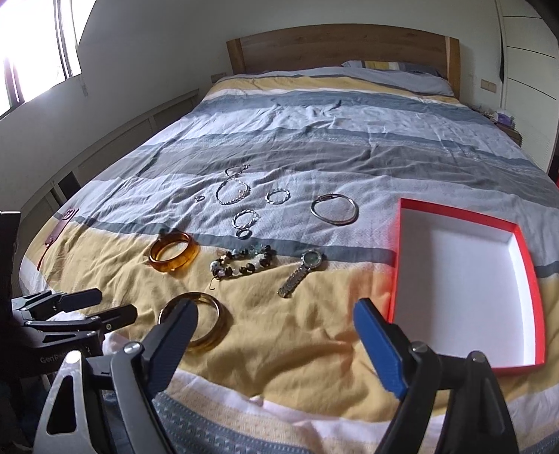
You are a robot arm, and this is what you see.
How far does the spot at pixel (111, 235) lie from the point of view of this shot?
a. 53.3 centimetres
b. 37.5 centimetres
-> b
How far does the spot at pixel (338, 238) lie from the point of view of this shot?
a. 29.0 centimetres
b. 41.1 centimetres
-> a
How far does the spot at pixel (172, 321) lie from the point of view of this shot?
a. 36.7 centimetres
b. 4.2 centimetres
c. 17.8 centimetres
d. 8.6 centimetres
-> d
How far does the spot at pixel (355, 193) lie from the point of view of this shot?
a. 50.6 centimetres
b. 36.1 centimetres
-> b
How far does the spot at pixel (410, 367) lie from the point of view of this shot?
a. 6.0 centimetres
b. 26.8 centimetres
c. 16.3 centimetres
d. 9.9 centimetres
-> a
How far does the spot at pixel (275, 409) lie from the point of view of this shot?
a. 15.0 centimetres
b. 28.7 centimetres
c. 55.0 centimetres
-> a
